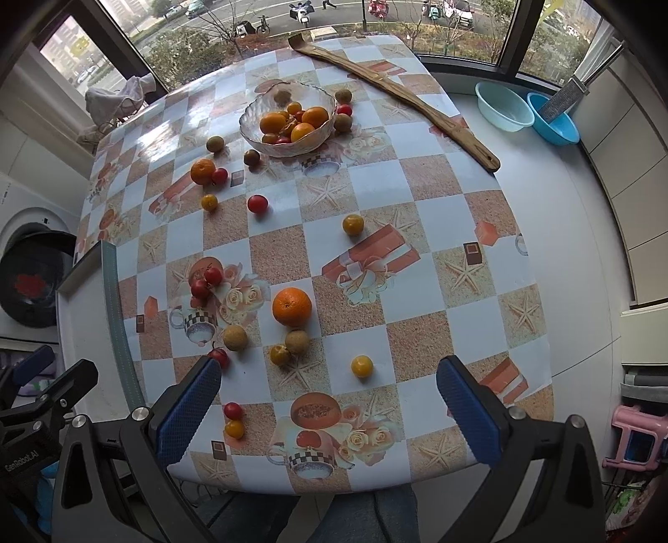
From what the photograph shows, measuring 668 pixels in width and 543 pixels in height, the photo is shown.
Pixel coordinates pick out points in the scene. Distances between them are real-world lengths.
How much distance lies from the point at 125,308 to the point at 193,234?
16.5 centimetres

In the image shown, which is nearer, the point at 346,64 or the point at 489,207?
the point at 489,207

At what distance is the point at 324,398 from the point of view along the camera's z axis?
248mm

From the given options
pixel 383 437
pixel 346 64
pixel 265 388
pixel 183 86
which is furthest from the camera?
pixel 183 86

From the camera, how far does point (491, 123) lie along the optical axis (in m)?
0.881

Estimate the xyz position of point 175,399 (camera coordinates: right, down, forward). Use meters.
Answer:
(-0.054, 0.041, 0.073)

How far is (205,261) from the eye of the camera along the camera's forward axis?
29.5 centimetres

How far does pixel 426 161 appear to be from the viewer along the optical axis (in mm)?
283

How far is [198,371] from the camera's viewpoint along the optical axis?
0.299 ft

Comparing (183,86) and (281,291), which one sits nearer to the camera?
(281,291)

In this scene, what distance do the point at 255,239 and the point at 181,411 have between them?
0.795 feet

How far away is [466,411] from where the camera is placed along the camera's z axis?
3.03 inches

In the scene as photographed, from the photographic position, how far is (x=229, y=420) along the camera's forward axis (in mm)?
254

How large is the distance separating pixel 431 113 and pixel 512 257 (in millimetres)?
224

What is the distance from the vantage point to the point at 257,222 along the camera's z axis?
0.968ft

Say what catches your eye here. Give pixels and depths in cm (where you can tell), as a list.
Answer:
- white tray (84, 318)
- long wooden stick (406, 95): 29.2 cm
- glass bowl (288, 119)

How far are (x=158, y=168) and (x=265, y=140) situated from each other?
0.725ft

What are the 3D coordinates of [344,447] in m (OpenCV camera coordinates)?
(0.017, 0.169, 0.229)
